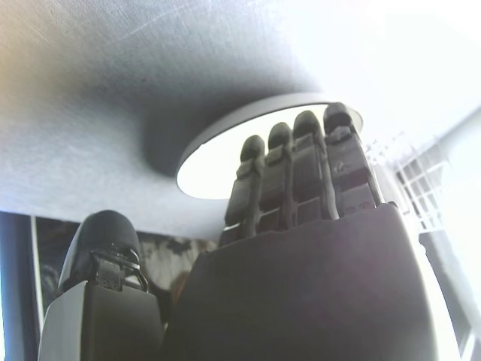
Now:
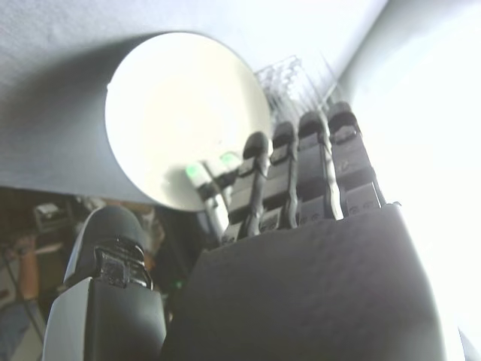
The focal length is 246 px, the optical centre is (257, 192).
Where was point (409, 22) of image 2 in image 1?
out of view
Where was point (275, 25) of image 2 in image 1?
[398, 104]
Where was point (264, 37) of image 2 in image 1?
[383, 114]
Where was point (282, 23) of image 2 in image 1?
[405, 102]
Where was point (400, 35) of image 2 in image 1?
out of view
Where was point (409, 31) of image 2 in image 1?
out of view
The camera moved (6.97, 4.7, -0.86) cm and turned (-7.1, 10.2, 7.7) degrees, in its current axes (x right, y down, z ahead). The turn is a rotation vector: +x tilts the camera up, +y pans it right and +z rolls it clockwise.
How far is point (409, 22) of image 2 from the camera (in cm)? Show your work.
In image 1: out of view, so can't triangulate
Depth ≈ 37.6 cm
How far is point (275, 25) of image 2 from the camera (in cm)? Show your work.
In image 1: (398, 104)
Lens distortion: small
Corrected for the turn = (398, 104) rotated by (7.1, -10.2, -7.7) degrees = (336, 61)
Disparity in x = 336 - 275 = 61 px
Pixels from centre = 336 - 257 = 79 px
Depth = (focal length * move right - pixels from centre * move ahead) / disparity = (246 * 6.97 - 79 * (-0.86)) / 61 = (1714.62 - (-67.94)) / 61 = 1782.56 / 61 = 29.2 cm
